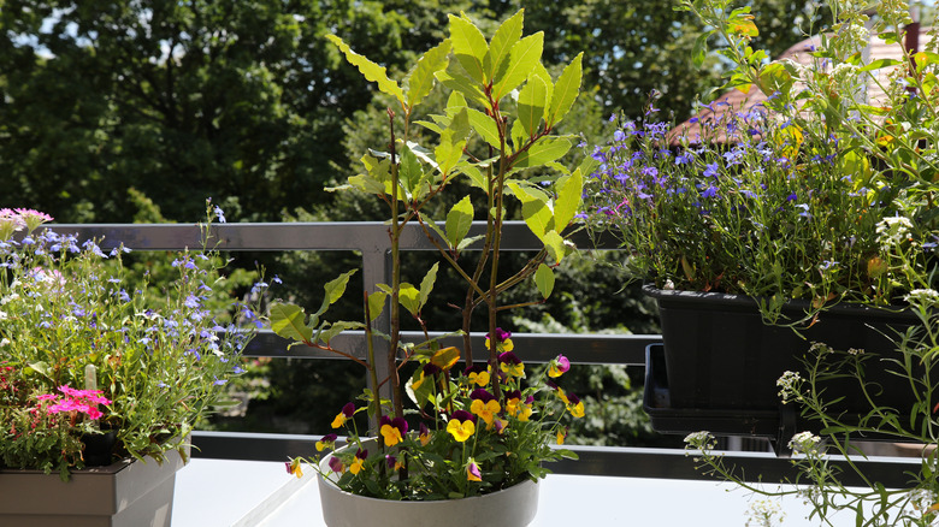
the green foliage at <411, 178> width across (centimeters) ... 27.6
the green foliage at <411, 178> long side (centimeters) ... 47.8
the green leaf at <370, 70> max extent (centimeters) ... 9.3
direct distance the green leaf at <370, 70>–the railing post at <384, 321> (centimeters) ... 70.1
deeper object, the railing post at <384, 321> vs the green foliage at <411, 178> ... railing post
